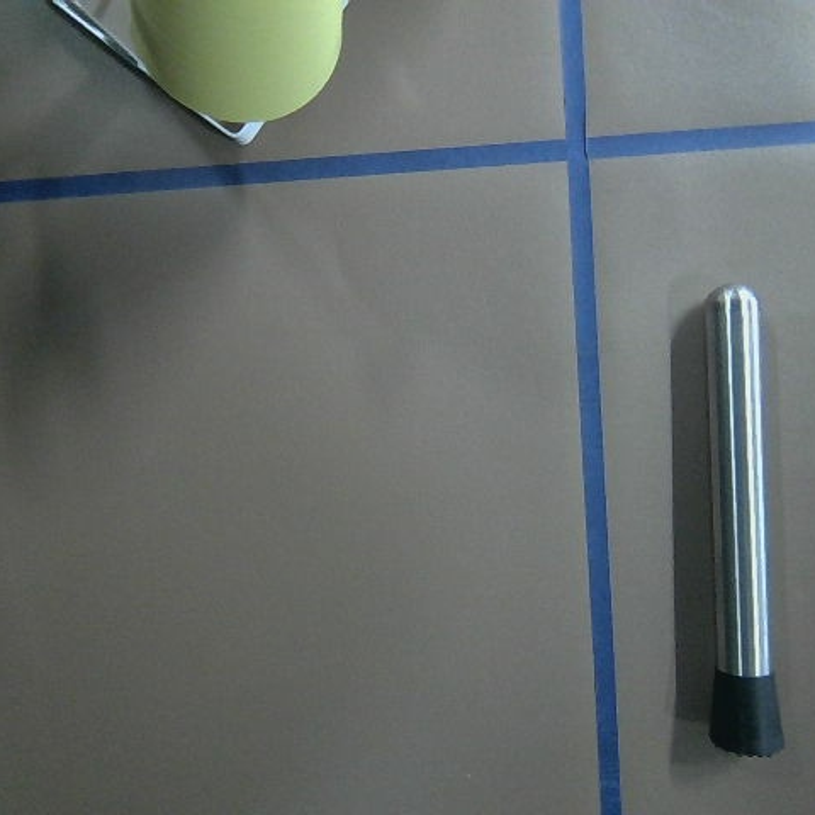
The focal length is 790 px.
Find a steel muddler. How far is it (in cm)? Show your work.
Pixel: (739, 525)
Endpoints: (722, 288), (748, 756)
Size in the image = √((748 − 722)² + (756 − 288)²) = 469 px
Physical size ≈ 20.8 cm
Depth = focal length × physical size / size in the image = 790 × 20.8 / 469 = 35.0 cm
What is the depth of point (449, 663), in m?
0.376
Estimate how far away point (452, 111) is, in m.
0.362
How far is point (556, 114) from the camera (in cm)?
36.1
